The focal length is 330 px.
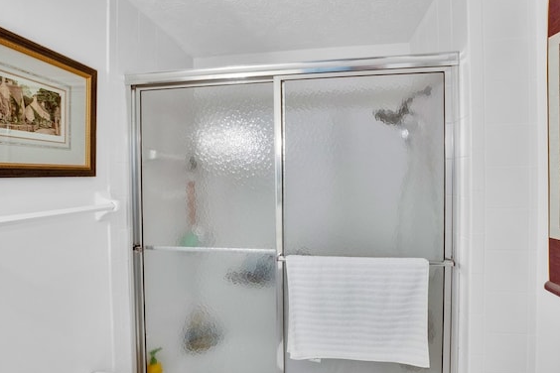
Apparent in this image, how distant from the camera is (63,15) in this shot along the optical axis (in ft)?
3.73

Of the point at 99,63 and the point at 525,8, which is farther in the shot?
the point at 99,63

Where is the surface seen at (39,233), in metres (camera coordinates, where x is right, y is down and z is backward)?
(-0.77, 0.15, -1.05)

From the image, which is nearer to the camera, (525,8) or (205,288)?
(525,8)

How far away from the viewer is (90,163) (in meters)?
1.24

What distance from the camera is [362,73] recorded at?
1.24m

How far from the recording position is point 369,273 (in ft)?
3.98

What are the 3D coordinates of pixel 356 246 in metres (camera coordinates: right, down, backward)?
(0.30, 0.23, -1.27)

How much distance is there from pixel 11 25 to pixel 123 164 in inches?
24.0

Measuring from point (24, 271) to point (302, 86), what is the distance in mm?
1130

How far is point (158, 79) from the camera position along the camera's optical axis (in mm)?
1389

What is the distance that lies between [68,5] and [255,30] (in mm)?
919

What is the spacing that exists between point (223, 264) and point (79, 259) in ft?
1.77

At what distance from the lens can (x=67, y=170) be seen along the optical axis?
1125 mm

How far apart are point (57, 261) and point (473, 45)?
1597mm

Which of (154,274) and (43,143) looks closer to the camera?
(43,143)

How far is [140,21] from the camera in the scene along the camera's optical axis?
1564 millimetres

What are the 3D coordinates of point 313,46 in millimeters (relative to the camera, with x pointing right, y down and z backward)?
(209, -881, -2036)

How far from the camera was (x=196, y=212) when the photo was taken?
1.40 meters

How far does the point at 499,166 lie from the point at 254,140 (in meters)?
0.89

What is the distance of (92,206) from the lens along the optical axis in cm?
115
